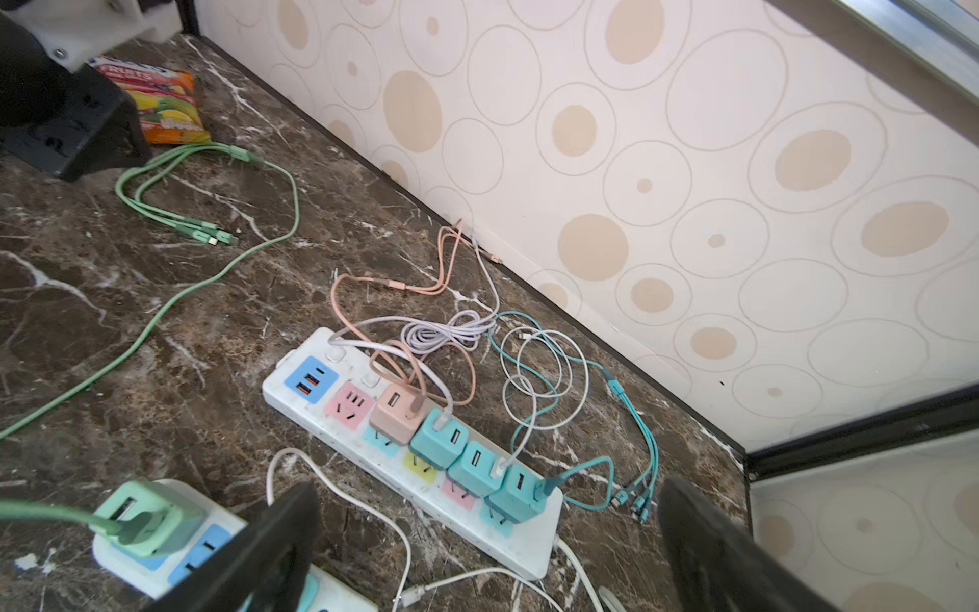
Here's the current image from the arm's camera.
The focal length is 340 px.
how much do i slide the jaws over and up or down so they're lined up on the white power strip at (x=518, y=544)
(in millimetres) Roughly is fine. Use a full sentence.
Aligning the claw with the white power strip at (x=518, y=544) in the end effector's frame takes 28 millimetres right and 236 millimetres down.

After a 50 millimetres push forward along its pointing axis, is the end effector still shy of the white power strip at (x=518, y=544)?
yes

